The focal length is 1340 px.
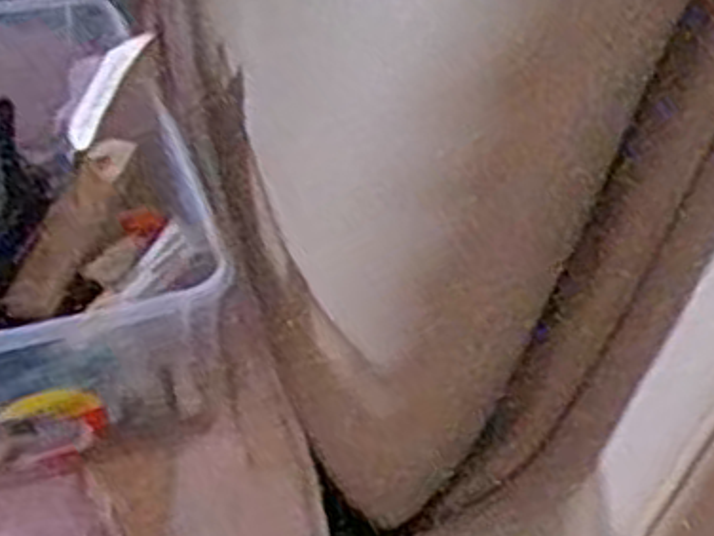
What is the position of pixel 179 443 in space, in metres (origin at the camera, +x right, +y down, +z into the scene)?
(-0.079, 0.078, 0.602)

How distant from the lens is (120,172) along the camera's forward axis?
63.1 cm

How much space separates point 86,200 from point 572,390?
0.790 ft

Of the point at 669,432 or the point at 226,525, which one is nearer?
the point at 669,432

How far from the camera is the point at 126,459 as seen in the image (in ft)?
1.937

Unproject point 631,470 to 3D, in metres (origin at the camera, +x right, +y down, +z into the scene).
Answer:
(0.105, 0.077, 0.512)

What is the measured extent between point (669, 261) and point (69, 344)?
0.246m

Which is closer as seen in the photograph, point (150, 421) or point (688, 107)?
point (688, 107)

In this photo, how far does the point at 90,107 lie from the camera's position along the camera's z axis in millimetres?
662

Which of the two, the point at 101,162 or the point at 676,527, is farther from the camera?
the point at 101,162

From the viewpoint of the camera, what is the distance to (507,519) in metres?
0.588

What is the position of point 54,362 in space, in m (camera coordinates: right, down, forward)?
(-0.125, 0.039, 0.558)

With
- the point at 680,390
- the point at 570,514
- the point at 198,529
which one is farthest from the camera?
the point at 198,529

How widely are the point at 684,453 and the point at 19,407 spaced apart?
26.9 cm

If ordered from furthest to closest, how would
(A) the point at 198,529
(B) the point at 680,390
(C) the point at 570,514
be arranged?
(A) the point at 198,529 > (C) the point at 570,514 > (B) the point at 680,390

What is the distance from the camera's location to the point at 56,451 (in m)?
0.575

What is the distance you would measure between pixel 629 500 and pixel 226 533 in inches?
7.62

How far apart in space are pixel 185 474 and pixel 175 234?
10.8 centimetres

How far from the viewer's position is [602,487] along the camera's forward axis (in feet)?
1.730

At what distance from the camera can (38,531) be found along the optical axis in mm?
578

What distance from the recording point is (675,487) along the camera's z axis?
49.6 centimetres

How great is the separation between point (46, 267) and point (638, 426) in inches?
10.77

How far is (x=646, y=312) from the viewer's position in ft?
1.792
